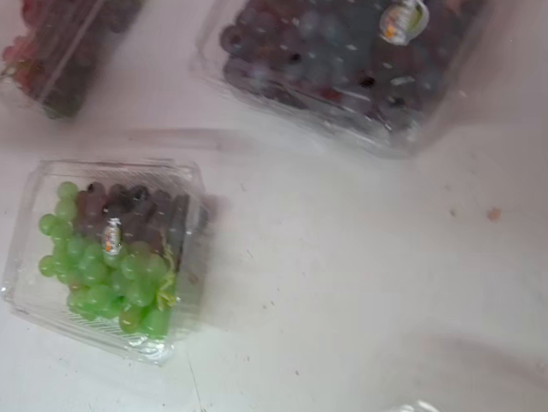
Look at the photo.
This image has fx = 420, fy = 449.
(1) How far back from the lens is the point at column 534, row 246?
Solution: around 28 centimeters
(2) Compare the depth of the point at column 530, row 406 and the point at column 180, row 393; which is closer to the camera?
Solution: the point at column 530, row 406
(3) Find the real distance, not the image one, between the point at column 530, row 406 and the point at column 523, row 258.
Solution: around 7 centimeters
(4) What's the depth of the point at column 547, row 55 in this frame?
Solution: around 31 centimeters
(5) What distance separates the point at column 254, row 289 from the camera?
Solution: around 32 centimeters
